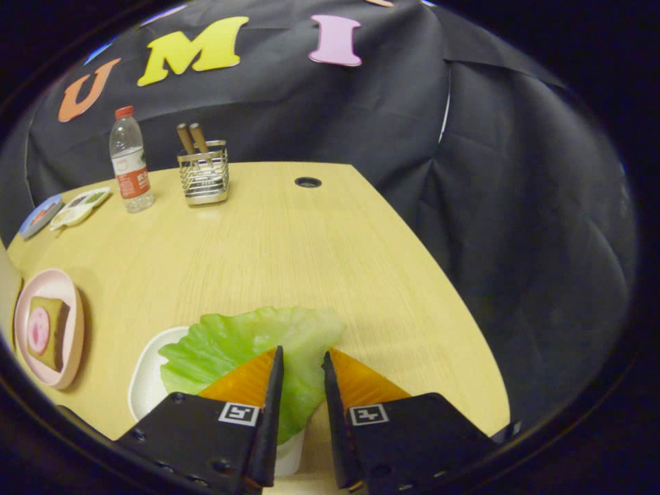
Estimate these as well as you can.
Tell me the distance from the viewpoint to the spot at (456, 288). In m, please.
0.633 meters
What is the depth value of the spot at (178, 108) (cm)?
41.1 centimeters
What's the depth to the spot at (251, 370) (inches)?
4.1 inches
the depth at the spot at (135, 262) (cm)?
20.2 centimeters
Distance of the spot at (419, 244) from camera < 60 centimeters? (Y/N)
Y
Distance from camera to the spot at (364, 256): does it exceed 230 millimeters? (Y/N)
Y
